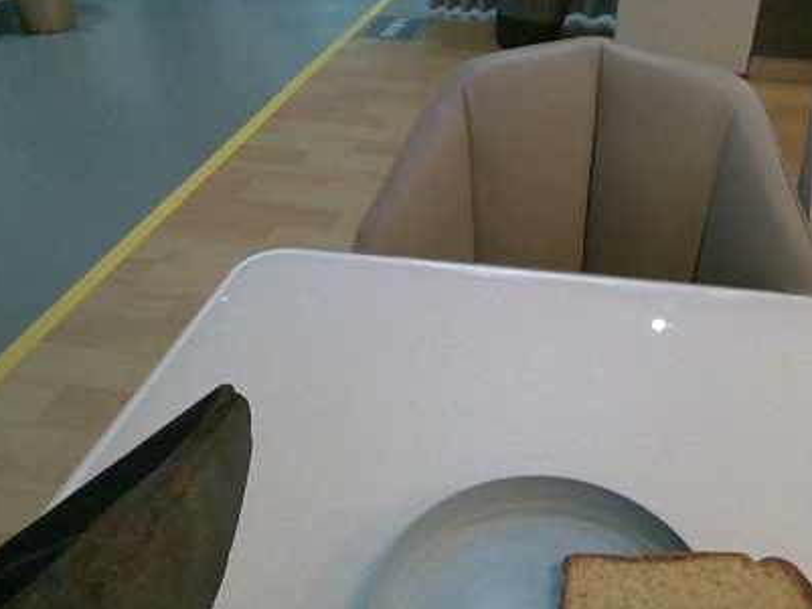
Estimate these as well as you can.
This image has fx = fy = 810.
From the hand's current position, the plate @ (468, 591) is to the left.
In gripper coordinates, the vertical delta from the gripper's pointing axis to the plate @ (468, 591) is 34.2 centimetres down.
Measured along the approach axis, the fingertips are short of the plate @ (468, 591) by 23.3 centimetres.
